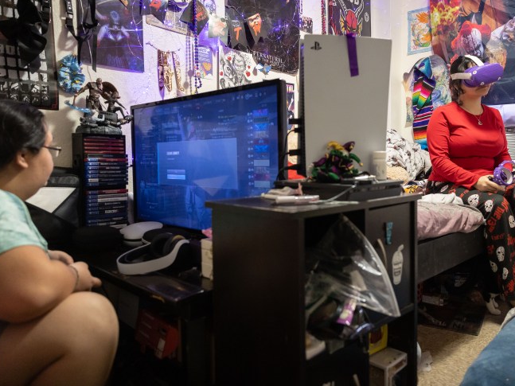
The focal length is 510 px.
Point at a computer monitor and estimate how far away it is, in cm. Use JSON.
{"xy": [206, 151], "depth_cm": 170.6}
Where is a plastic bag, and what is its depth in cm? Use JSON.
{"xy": [346, 283], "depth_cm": 124.4}
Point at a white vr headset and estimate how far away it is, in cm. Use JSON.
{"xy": [152, 255], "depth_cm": 157.5}
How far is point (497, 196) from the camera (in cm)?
215.0
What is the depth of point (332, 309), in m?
1.188
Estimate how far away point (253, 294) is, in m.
1.227
